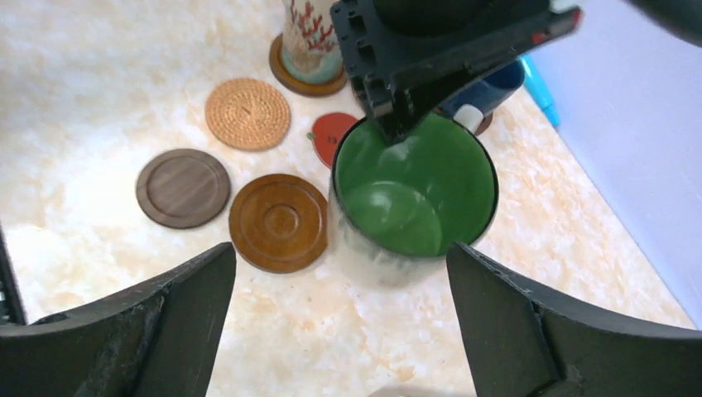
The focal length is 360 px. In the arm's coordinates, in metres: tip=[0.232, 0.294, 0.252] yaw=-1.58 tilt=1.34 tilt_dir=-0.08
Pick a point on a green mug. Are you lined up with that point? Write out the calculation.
Green mug: at (413, 189)
Spot straight below the gripper: (276, 324)
Error right in the picture ≈ 0.080 m
Error up in the picture ≈ 0.085 m
Picture right, in the arm's axes = (cos(yaw), sin(yaw)) = (cos(-1.58), sin(-1.58)) = (-0.009, -1.000)
Picture up, in the arm's axes = (-sin(yaw), cos(yaw)) = (1.000, -0.009)
Move = error right × picture right + error up × picture up = 0.080 × (-0.009, -1.000) + 0.085 × (1.000, -0.009) = (0.084, -0.081) m
Goal = tip + move = (0.232, 0.294) + (0.084, -0.081) = (0.316, 0.213) m
Length of the move = √(0.084² + (-0.081)²) = 0.117 m
Lined up (within 0.02 m)? 0.117 ≥ 0.02, so no
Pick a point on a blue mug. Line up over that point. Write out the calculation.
Blue mug: at (471, 105)
Spot straight below the gripper: (276, 324)
Error right in the picture ≈ 0.221 m
Error up in the picture ≈ 0.277 m
Picture right, in the arm's axes = (cos(yaw), sin(yaw)) = (cos(-1.58), sin(-1.58)) = (-0.009, -1.000)
Picture up, in the arm's axes = (-sin(yaw), cos(yaw)) = (1.000, -0.009)
Move = error right × picture right + error up × picture up = 0.221 × (-0.009, -1.000) + 0.277 × (1.000, -0.009) = (0.275, -0.223) m
Goal = tip + move = (0.232, 0.294) + (0.275, -0.223) = (0.507, 0.071) m
Length of the move = √(0.275² + (-0.223)²) = 0.354 m
Lined up before the move (within 0.02 m)? 0.354 ≥ 0.02, so no
